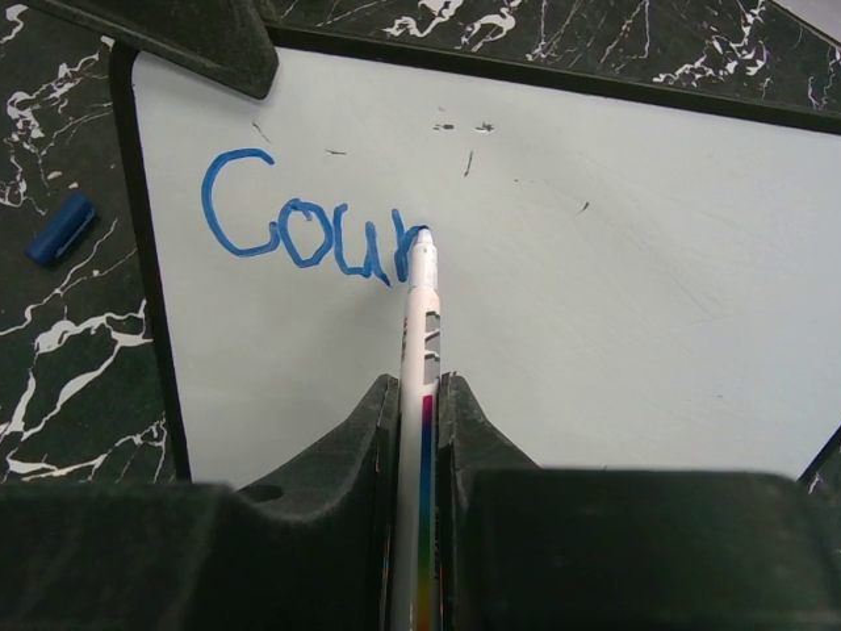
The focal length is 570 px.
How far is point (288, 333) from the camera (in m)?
0.205
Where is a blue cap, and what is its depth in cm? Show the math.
Pixel: (71, 217)
Opposite edges: (36, 261), (88, 198)
Size in pixels = √((88 - 36)² + (261 - 198)²) = 82 px
Real size ≈ 4.1 cm
Distance from the camera = focal length × real size / size in pixels = 570 × 4.1 / 82 = 28.5 cm
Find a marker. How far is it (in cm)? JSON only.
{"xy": [419, 371], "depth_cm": 14.0}
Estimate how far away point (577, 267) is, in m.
0.199
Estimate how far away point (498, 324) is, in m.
0.211
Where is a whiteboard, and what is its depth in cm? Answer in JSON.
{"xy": [702, 262], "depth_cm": 20.1}
